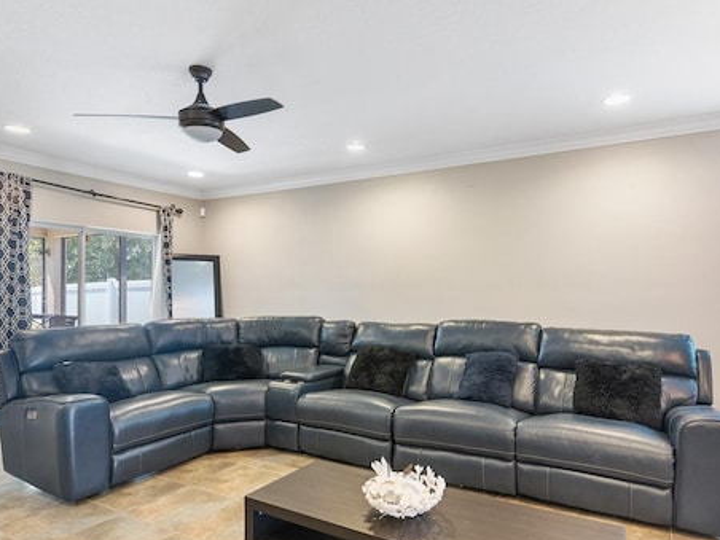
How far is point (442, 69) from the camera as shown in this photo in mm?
3025

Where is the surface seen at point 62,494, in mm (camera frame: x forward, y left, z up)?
(2962, 1875, -1424)

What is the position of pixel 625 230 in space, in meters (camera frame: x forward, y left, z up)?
(4.06, -2.32, 0.34)

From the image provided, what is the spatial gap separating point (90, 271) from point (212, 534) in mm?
3970

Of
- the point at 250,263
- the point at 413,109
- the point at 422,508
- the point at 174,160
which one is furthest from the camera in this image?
the point at 250,263

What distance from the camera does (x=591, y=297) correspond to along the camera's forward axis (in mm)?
4181

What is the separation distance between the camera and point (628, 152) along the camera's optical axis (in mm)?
4069

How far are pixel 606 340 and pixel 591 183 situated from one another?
154 cm

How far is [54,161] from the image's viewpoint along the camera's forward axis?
5085 millimetres

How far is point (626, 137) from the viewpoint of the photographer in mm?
4051

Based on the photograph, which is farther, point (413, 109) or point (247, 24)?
point (413, 109)

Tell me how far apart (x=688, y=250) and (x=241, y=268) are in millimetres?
5098

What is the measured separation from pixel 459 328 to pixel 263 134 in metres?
2.47

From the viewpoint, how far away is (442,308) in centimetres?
492

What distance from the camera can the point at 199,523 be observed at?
2727mm

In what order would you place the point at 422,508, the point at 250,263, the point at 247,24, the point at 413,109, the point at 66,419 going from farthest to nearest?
the point at 250,263, the point at 413,109, the point at 66,419, the point at 247,24, the point at 422,508

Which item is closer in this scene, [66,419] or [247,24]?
[247,24]

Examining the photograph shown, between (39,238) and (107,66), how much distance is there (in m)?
3.02

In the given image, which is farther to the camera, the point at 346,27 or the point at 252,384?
the point at 252,384

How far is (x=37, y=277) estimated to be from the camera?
5.09 m

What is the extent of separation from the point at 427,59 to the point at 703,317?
3.03 meters

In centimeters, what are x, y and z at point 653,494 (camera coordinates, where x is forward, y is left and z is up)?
(259, -168, -129)

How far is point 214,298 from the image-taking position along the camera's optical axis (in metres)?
6.54
